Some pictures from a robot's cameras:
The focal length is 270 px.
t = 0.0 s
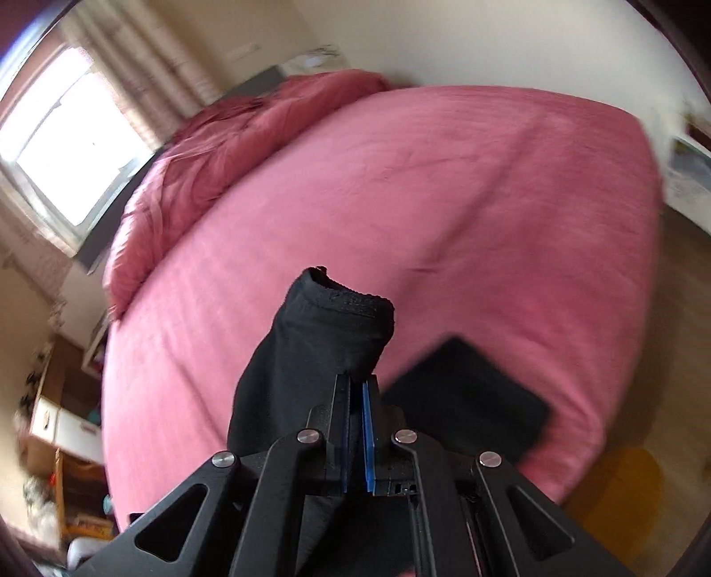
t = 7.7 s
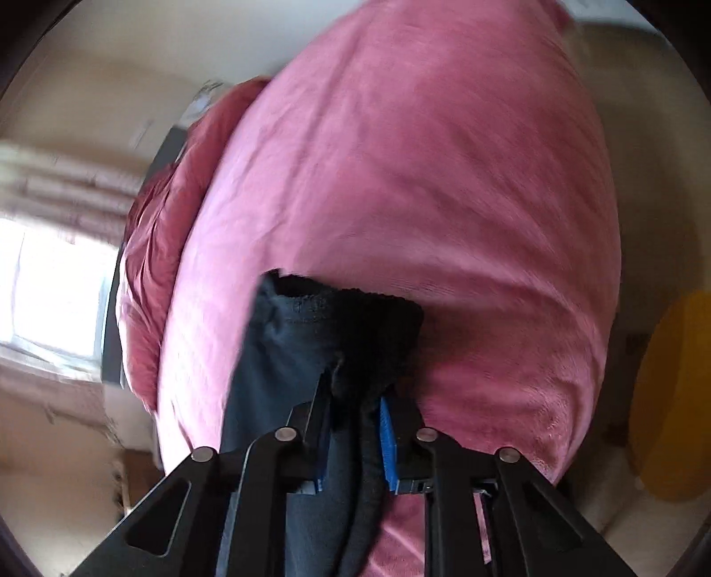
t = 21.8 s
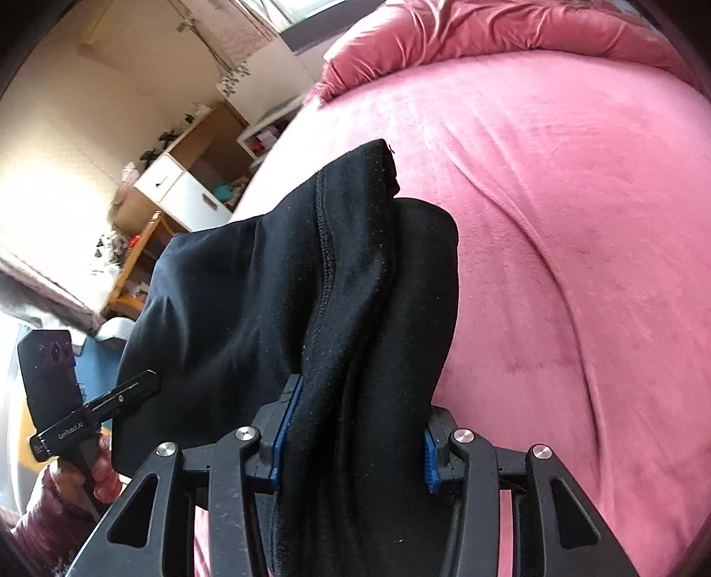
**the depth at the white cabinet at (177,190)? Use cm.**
108.9

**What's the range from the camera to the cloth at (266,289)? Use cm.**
13.1

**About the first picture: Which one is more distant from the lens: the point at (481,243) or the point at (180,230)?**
point at (180,230)

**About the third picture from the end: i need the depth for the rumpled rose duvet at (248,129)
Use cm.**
85.9

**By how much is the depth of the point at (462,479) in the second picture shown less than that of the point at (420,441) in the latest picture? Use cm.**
2.2

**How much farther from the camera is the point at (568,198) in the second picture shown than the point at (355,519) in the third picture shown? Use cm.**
2.6

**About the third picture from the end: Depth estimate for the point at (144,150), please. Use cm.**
111.3

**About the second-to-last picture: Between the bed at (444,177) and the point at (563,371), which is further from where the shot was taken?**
bed at (444,177)

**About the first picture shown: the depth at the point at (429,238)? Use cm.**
32.7

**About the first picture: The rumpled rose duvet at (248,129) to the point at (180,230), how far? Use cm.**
47.9

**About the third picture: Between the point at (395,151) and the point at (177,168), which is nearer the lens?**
point at (395,151)

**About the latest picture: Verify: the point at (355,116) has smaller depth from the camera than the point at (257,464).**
No.

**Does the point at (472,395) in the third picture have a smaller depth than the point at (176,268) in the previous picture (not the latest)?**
Yes.

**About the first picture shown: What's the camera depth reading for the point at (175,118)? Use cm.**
110.1

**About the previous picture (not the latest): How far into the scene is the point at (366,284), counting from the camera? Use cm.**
17.7

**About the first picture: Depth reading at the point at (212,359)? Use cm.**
38.3

